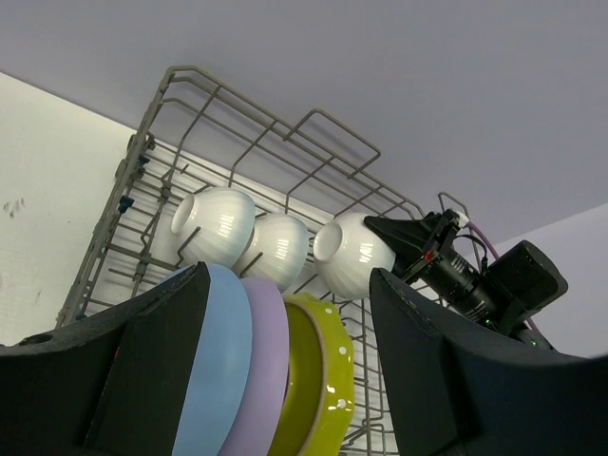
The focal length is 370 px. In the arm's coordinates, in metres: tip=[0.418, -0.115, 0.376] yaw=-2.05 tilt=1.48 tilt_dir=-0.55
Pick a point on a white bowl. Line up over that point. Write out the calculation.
White bowl: pixel (347, 249)
Where the gripper would land: (82, 390)
Gap right in the image ≈ 0.201 m
Gap up in the image ≈ 0.157 m
Image right, in the arm's axes = (cos(yaw), sin(yaw)) = (cos(-2.05), sin(-2.05)) = (-0.461, -0.887)
Image up, in the arm's axes = (-sin(yaw), cos(yaw)) = (0.887, -0.461)
Move = gap right · image right + gap up · image up = 0.201 · (-0.461, -0.887) + 0.157 · (0.887, -0.461) = (0.047, -0.251) m
Target = tip + move = (0.418, -0.115) + (0.047, -0.251) = (0.465, -0.366) m
Length of the move = √(0.047² + (-0.251)²) = 0.255 m
Lined up before the move (within 0.02 m)? 0.255 ≥ 0.02, so no
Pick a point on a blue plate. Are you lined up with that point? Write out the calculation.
Blue plate: pixel (220, 366)
Where the gripper would land: (82, 390)
Gap right in the image ≈ 0.042 m
Gap up in the image ≈ -0.007 m, after correcting for the viewing angle (in raw pixels, the point is above the landing spot)
Image right, in the arm's axes = (cos(yaw), sin(yaw)) = (cos(-2.05), sin(-2.05)) = (-0.461, -0.887)
Image up, in the arm's axes = (-sin(yaw), cos(yaw)) = (0.887, -0.461)
Move = gap right · image right + gap up · image up = 0.042 · (-0.461, -0.887) + (-0.007) · (0.887, -0.461) = (-0.026, -0.034) m
Target = tip + move = (0.418, -0.115) + (-0.026, -0.034) = (0.392, -0.149) m
Length of the move = √((-0.026)² + (-0.034)²) = 0.043 m
Lined up (within 0.02 m)? 0.043 ≥ 0.02, so no
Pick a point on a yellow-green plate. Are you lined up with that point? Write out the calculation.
Yellow-green plate: pixel (319, 398)
Where the gripper would land: (82, 390)
Gap right in the image ≈ 0.133 m
Gap up in the image ≈ -0.018 m
Image right, in the arm's axes = (cos(yaw), sin(yaw)) = (cos(-2.05), sin(-2.05)) = (-0.461, -0.887)
Image up, in the arm's axes = (-sin(yaw), cos(yaw)) = (0.887, -0.461)
Move = gap right · image right + gap up · image up = 0.133 · (-0.461, -0.887) + (-0.018) · (0.887, -0.461) = (-0.077, -0.110) m
Target = tip + move = (0.418, -0.115) + (-0.077, -0.110) = (0.341, -0.225) m
Length of the move = √((-0.077)² + (-0.110)²) = 0.134 m
Lined up (within 0.02 m)? 0.134 ≥ 0.02, so no
